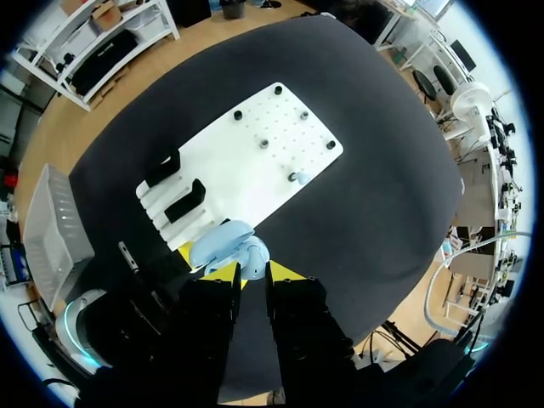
Report the depth value at the surface at 382,299.
a. 24.0cm
b. 16.9cm
c. 11.9cm
d. 8.4cm
Answer: a.
camera to the surface at 294,246 distance pls
a. 53.2cm
b. 24.3cm
Answer: b.
Where along the depth axis is the surface at 254,99, counting from the camera?
a. 14.1cm
b. 25.4cm
Answer: b.
What's the z-distance of the surface at 294,191 from the camera?
a. 24.5cm
b. 8.5cm
c. 14.4cm
Answer: a.
